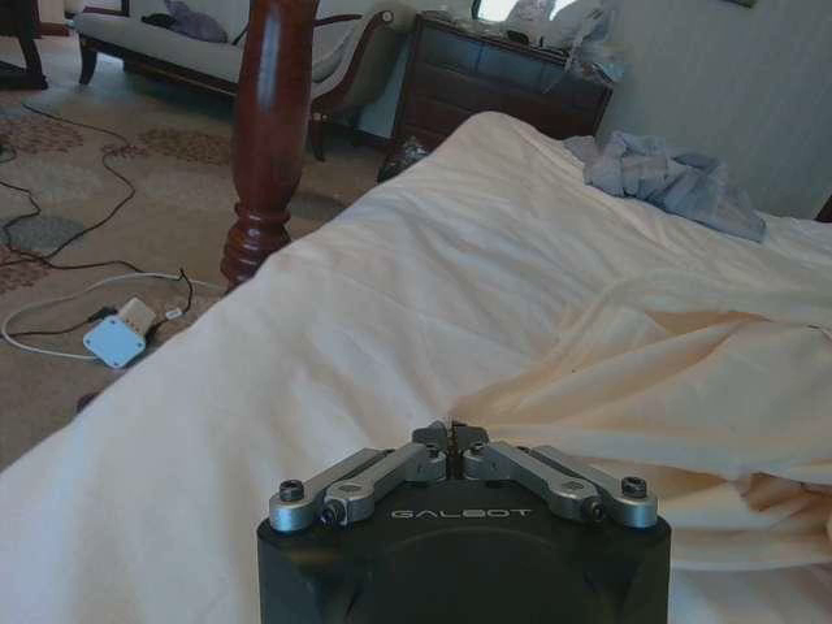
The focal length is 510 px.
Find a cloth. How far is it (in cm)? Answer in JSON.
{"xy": [683, 182], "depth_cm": 104.9}
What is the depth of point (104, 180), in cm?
198.6
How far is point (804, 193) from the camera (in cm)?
321.1
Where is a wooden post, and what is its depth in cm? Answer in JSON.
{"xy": [276, 74], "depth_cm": 62.2}
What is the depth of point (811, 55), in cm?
291.2
